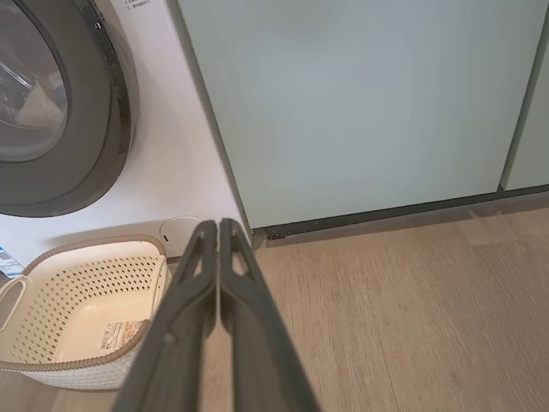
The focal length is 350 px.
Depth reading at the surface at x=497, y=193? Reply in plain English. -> The surface at x=497, y=193 has a depth from the camera of 63 centimeters.
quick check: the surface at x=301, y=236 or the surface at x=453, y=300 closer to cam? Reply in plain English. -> Looking at the surface at x=301, y=236 and the surface at x=453, y=300, the camera sits closer to the surface at x=453, y=300.
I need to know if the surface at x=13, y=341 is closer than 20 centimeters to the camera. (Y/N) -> N.
